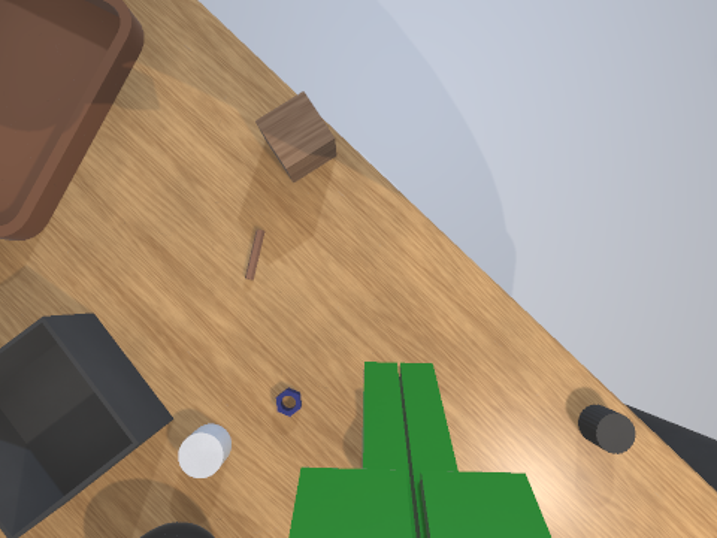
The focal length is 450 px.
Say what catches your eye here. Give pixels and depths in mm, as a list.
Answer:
- nut (283, 407): 313 mm
- bin (44, 419): 313 mm
- tray (6, 108): 325 mm
- cap (205, 450): 296 mm
- cube (298, 136): 293 mm

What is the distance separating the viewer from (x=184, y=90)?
1.087ft

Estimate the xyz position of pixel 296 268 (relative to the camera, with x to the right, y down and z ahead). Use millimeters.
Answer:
(-44, -1, 325)

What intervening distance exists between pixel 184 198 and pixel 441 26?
121.8 cm

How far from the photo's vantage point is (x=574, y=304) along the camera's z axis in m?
1.253

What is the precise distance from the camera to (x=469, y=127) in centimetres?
127.7

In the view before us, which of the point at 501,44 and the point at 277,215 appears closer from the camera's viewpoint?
the point at 277,215

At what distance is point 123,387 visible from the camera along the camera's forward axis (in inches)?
11.39

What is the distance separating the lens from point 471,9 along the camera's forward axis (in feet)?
4.259

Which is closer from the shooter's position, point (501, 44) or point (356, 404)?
point (356, 404)

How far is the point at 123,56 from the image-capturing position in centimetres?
31.7

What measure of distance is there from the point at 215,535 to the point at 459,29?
4.491ft

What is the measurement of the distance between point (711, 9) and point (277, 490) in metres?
1.738

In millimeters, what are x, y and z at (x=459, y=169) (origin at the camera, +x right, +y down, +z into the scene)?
(284, -280, 1270)

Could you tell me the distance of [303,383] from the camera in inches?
12.61

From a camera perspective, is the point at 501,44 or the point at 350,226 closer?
the point at 350,226

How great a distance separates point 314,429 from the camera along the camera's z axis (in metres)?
0.319

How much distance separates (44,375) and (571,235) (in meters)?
1.263
